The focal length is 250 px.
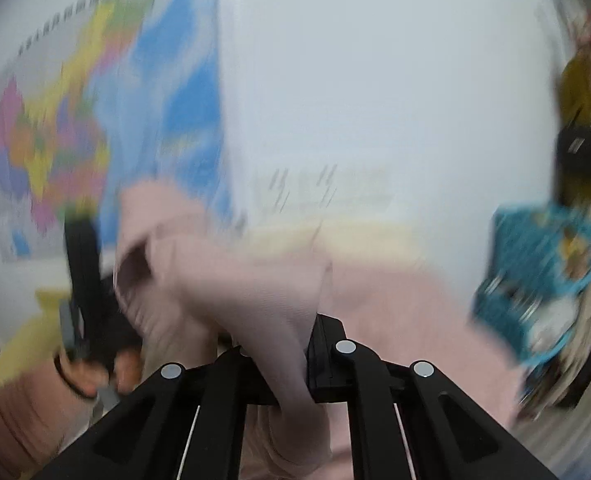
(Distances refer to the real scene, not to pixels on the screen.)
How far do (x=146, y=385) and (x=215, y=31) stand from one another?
0.509 m

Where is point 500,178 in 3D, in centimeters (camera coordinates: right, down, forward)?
(53.8, -16.0, 49.6)

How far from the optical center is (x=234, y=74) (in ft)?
1.199

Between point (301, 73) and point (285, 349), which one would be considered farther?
point (301, 73)

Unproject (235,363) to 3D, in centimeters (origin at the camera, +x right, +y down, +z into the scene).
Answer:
(-1.9, 4.0, 7.4)

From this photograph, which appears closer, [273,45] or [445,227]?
[273,45]

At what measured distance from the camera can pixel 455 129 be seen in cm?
44.1

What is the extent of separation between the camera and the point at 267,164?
17.00 inches

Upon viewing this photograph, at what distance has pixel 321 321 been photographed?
9.9 centimetres

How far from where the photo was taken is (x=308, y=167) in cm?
44.1

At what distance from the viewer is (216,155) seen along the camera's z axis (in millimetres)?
413

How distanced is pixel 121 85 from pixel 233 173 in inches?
11.82

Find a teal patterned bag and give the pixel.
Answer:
(540, 278)

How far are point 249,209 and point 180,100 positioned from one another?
24.1 centimetres

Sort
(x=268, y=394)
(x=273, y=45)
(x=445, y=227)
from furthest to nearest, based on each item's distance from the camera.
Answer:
(x=445, y=227) → (x=273, y=45) → (x=268, y=394)

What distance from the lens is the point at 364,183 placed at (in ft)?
1.515

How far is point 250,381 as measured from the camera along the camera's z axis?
0.072 m

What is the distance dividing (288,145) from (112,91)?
0.374 m
